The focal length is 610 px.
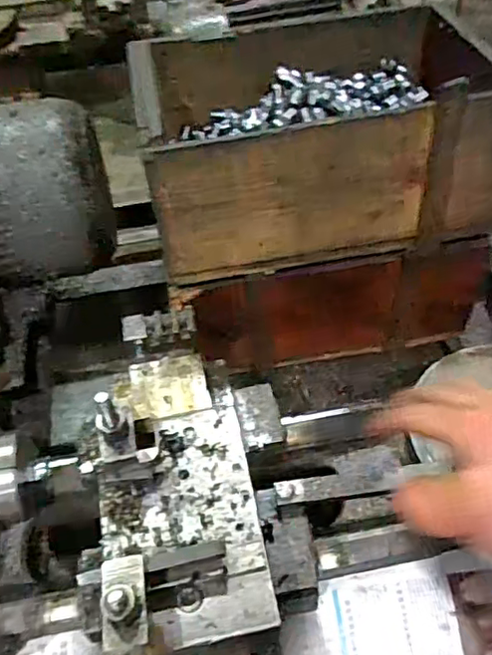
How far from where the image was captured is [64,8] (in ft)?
4.024

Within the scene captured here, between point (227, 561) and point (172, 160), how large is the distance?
1.074 ft

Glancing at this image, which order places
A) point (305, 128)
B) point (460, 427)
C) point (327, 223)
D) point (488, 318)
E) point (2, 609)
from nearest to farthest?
point (460, 427), point (2, 609), point (305, 128), point (327, 223), point (488, 318)

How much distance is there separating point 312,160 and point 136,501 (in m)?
0.328

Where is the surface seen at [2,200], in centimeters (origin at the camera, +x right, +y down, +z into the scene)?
(-24.4, -12.7, 62.6)

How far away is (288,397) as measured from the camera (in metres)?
0.747

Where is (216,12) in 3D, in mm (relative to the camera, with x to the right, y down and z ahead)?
(-41, -445, 895)

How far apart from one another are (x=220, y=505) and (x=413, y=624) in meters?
0.240

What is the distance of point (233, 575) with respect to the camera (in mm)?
410

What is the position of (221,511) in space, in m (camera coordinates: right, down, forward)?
(-0.018, 0.134, 0.440)

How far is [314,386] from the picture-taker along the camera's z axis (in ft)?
2.452

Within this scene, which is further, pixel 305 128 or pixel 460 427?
pixel 305 128

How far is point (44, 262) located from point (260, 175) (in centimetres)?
25.4

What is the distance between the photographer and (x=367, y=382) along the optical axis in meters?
0.751

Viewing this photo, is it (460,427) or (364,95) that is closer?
(460,427)

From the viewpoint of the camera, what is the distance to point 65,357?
888 mm

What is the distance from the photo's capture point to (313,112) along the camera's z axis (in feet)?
2.126

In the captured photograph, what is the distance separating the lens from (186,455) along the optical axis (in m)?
0.472

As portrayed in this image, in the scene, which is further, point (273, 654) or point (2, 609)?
point (2, 609)

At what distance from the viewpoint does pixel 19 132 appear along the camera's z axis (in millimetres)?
624

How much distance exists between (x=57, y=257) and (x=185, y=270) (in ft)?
0.479

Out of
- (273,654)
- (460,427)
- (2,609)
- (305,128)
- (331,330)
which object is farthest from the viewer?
(331,330)

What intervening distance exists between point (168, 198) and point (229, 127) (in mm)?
186
